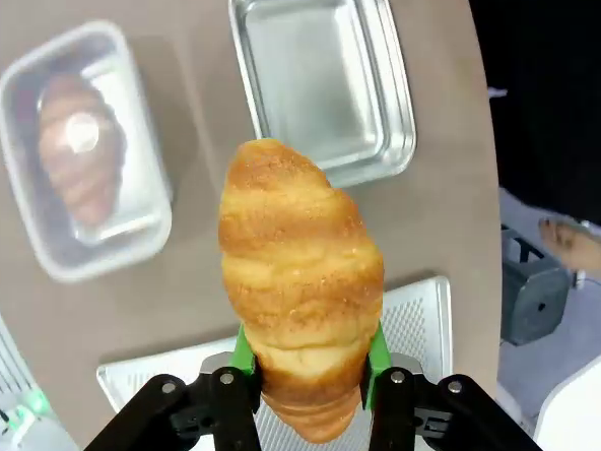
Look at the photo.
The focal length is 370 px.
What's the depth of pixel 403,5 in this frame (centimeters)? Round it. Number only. 31
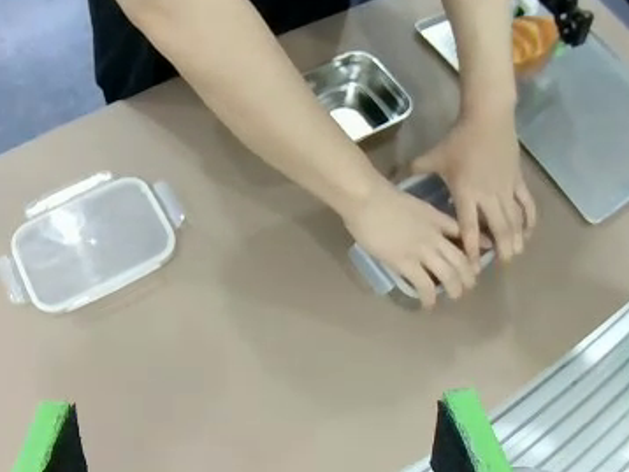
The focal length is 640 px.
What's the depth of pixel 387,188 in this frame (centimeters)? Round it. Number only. 62
